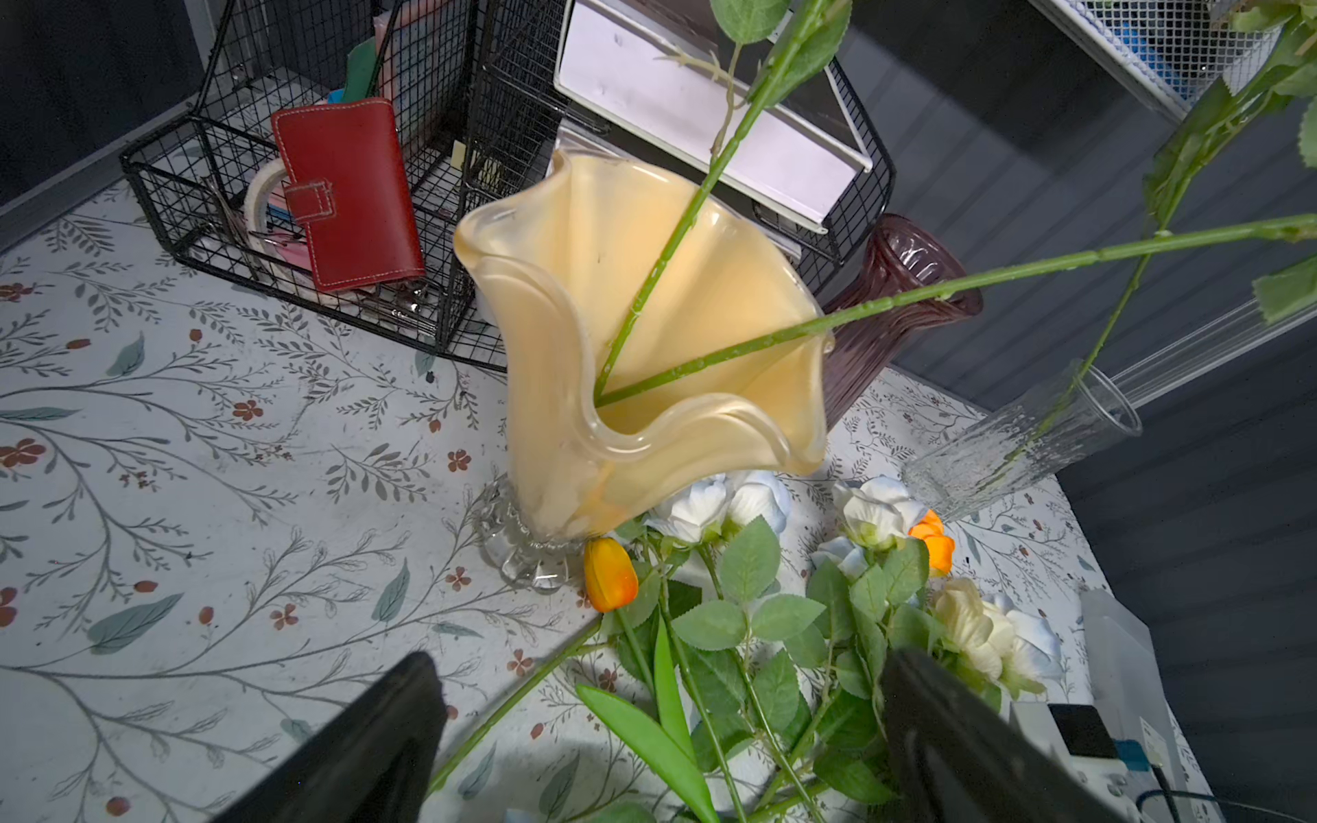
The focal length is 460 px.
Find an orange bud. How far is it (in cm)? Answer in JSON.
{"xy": [610, 573], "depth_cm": 29.9}
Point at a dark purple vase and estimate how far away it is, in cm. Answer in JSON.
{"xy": [861, 358], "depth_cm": 37.6}
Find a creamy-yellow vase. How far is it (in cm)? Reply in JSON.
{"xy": [560, 247], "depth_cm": 18.4}
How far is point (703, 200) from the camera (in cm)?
20.5
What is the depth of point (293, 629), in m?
0.248
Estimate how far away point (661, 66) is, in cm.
22.8
